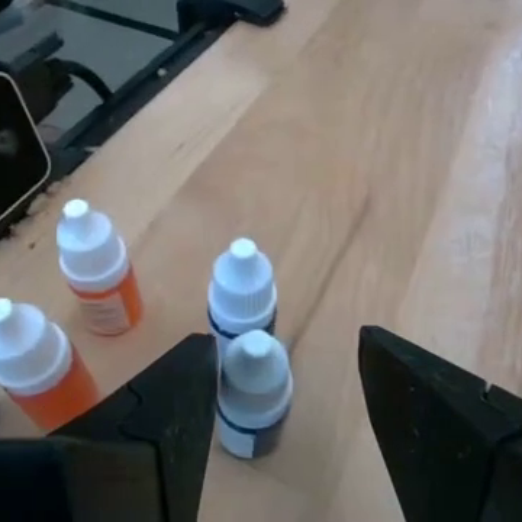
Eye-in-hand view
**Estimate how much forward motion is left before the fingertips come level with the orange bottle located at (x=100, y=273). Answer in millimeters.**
20mm

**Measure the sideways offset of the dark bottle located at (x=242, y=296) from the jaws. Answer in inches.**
Left 0.4in

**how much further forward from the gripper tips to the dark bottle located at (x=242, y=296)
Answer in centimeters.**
0.7cm

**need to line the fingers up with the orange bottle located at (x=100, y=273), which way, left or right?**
Left

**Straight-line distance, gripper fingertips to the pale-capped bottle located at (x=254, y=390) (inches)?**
0.6in

